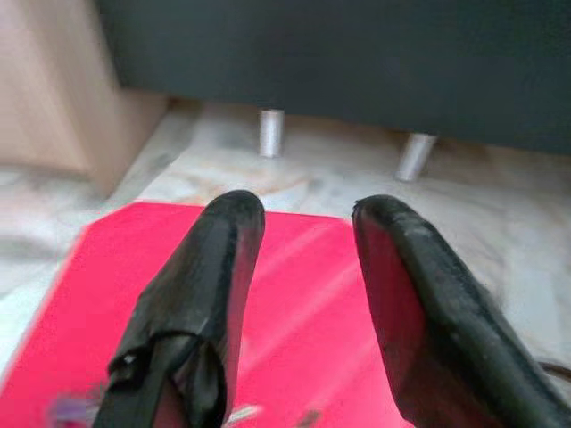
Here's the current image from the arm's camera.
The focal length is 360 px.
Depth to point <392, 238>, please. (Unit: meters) 0.072 meters
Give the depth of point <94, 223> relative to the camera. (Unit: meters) 0.303 meters
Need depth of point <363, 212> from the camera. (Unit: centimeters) 9.1 centimeters
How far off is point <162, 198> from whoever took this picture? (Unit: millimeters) 913 millimeters
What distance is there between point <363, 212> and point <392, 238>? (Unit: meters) 0.021 meters
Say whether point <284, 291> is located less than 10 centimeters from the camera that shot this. no
